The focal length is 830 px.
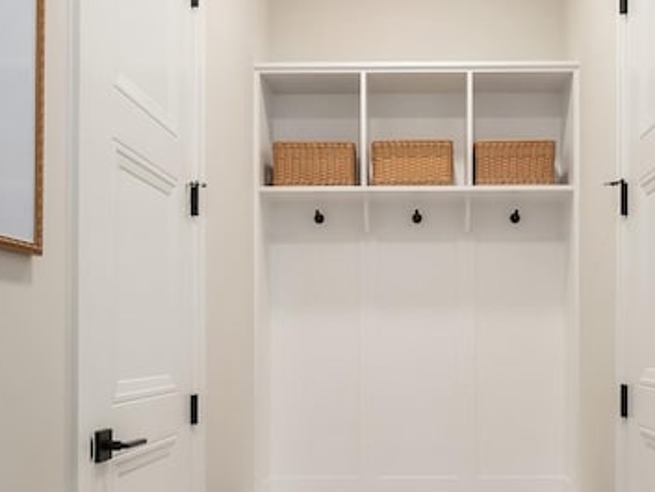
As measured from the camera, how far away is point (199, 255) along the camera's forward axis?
8.61 ft

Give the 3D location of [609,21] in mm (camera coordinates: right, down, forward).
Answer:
(956, -762, 2771)

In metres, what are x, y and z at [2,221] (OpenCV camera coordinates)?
(-0.53, -0.04, 1.44)

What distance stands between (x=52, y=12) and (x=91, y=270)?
516 mm

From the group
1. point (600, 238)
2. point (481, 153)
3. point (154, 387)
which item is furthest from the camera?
point (481, 153)

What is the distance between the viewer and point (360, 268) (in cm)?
365

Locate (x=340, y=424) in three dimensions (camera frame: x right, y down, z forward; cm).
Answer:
(6, 78, 360)

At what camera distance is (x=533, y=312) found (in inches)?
140

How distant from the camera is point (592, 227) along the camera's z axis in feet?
9.82

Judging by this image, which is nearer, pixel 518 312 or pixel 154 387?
pixel 154 387

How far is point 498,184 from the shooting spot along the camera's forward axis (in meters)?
3.41

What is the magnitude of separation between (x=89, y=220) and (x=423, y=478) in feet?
7.25

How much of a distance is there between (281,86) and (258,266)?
31.5 inches

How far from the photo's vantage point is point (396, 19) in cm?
371

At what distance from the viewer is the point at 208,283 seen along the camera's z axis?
270 cm

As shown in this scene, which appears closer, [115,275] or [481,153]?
[115,275]

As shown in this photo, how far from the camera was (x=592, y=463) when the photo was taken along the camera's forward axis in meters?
2.94

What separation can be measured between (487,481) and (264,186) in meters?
1.58

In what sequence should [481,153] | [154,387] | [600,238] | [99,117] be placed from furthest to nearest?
1. [481,153]
2. [600,238]
3. [154,387]
4. [99,117]

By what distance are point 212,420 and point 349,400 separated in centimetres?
103

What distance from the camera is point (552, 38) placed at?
143 inches

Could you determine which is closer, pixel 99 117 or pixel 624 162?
pixel 99 117

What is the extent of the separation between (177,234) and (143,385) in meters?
0.51
